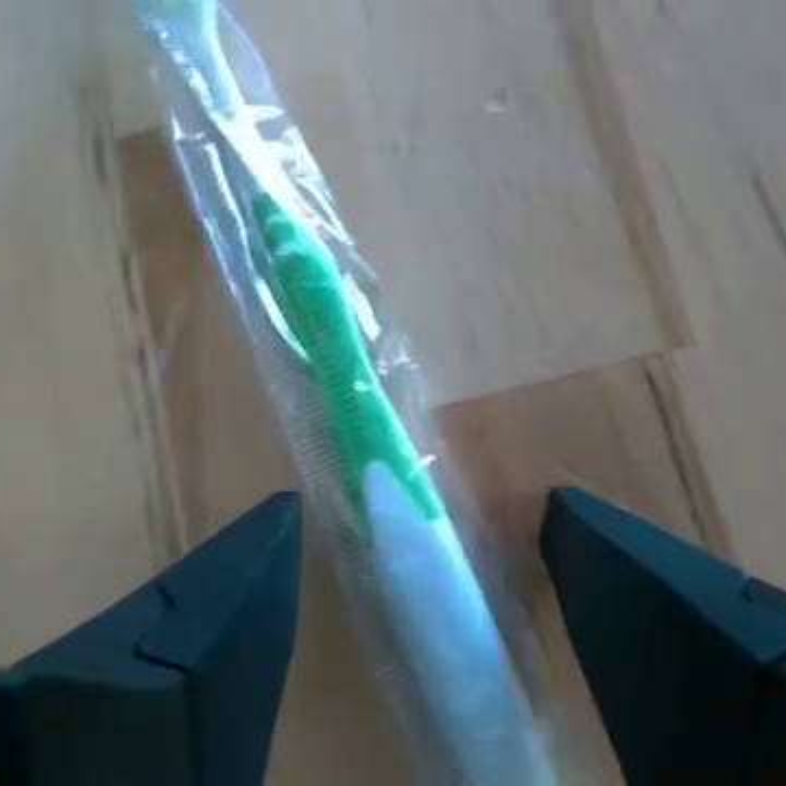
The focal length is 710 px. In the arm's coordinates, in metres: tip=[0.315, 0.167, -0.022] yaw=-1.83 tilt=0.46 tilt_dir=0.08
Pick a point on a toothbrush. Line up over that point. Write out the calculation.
Toothbrush: pixel (477, 708)
Where the gripper would land: (441, 513)
Error right in the image ≈ 0.006 m
Error up in the image ≈ -0.020 m
Image right, in the arm's axes = (cos(yaw), sin(yaw)) = (cos(-1.83), sin(-1.83)) = (-0.256, -0.967)
Image up, in the arm's axes = (-sin(yaw), cos(yaw)) = (0.967, -0.256)
Move = error right × image right + error up × image up = 0.006 × (-0.256, -0.967) + (-0.020) × (0.967, -0.256) = (-0.021, -0.001) m
New position = tip + move = (0.315, 0.167) + (-0.021, -0.001) = (0.294, 0.166) m
Length of the move = √((-0.021)² + (-0.001)²) = 0.021 m
Lined up before the move (within 0.02 m)? 0.021 ≥ 0.02, so no
